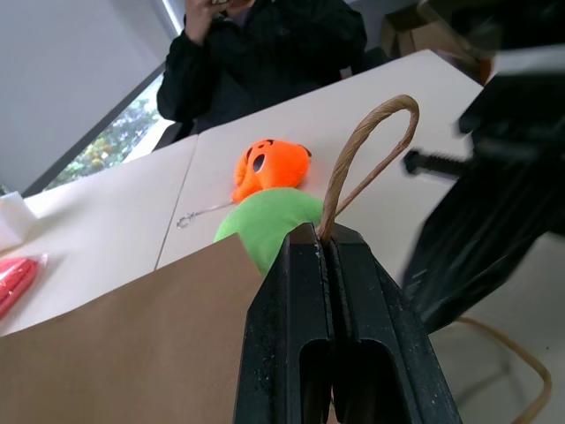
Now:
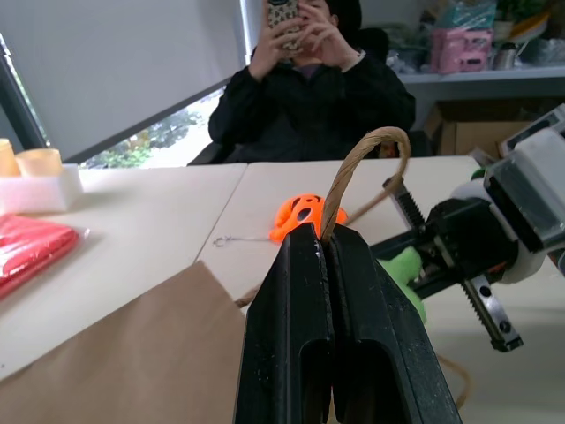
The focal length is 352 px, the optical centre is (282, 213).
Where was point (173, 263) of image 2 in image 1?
[139, 259]
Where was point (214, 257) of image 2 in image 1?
[179, 239]
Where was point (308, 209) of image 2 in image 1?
[262, 156]
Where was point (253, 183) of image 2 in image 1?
[208, 151]
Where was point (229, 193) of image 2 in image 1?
[185, 170]
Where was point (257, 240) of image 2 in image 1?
[221, 207]
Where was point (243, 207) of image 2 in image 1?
[201, 178]
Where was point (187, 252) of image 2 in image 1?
[151, 243]
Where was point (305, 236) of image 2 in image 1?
on the gripper
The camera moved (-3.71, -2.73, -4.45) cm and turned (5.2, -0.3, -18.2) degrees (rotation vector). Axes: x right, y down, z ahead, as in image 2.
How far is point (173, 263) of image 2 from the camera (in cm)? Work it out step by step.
Match in image 1: (139, 259)
Lens distortion: small
Corrected for the turn = (139, 259) rotated by (-5.2, 0.3, 18.2) degrees = (127, 244)
Disparity in x = 127 - 173 = -46 px
Pixels from centre = 127 - 282 = -155 px
Depth = (focal length × move right - pixels from centre × move ahead) / disparity = (352 × (-3.71) - (-155) × (-4.45)) / (-46) = (-1305.92 - 689.75) / (-46) = -1995.67 / (-46) = 43.4 cm
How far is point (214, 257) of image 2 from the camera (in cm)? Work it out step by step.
Match in image 1: (179, 239)
Lens distortion: small
Corrected for the turn = (179, 239) rotated by (-5.2, 0.3, 18.2) degrees = (172, 237)
Disparity in x = 172 - 214 = -42 px
Pixels from centre = 172 - 282 = -110 px
Depth = (focal length × move right - pixels from centre × move ahead) / disparity = (352 × (-3.71) - (-110) × (-4.45)) / (-42) = (-1305.92 - 489.5) / (-42) = -1795.42 / (-42) = 42.7 cm
